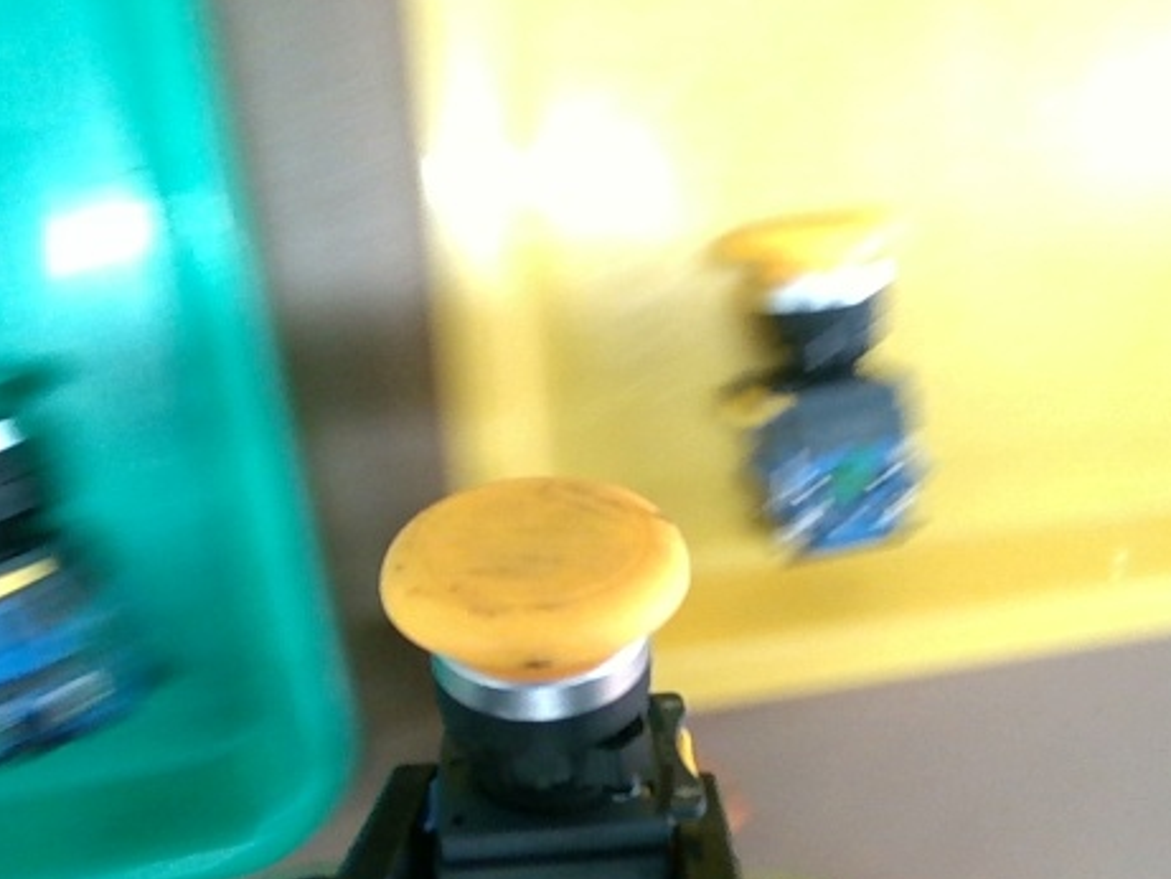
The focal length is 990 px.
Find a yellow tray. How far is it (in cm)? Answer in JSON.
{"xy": [1131, 87], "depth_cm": 25.9}
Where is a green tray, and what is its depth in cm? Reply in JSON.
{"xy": [24, 212], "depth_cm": 20.8}
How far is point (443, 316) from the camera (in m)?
0.232
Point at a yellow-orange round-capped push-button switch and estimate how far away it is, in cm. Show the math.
Position in the image: (527, 580)
Edge pixels: (382, 581), (687, 581)
Span in pixels = 687 - 382 = 305 px
True span ~ 3.8 cm
Distance from the camera = focal length * true span / span in pixels = 990 * 3.8 / 305 = 12.3 cm
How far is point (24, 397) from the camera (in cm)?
21.4
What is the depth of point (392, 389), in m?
0.232
